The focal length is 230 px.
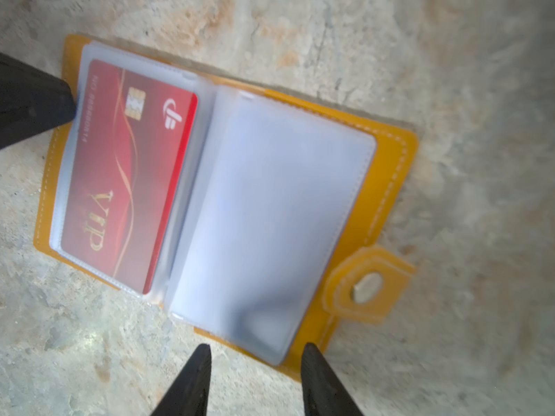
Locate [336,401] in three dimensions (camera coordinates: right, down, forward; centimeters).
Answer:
(1.6, 4.9, 6.1)

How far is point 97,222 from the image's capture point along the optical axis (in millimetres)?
102

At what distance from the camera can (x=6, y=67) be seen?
0.08 m

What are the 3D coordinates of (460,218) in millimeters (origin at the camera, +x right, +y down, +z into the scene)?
(66, 4, 94)

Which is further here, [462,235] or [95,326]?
[95,326]

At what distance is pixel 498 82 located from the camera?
90mm

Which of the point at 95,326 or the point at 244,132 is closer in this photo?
the point at 244,132

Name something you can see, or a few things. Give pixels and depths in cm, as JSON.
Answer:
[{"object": "red VIP credit card", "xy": [125, 180], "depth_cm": 9.8}, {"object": "mustard-yellow card holder", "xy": [389, 162], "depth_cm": 9.4}]

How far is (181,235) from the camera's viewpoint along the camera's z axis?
99 millimetres

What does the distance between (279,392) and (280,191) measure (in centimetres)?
9.0

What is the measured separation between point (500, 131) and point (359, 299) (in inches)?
2.88

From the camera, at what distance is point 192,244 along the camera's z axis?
100mm

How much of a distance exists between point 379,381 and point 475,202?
0.252 ft

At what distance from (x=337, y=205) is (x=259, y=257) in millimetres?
37

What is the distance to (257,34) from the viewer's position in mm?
98

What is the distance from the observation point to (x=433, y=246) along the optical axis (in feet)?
0.31

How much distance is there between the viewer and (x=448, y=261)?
3.75 inches
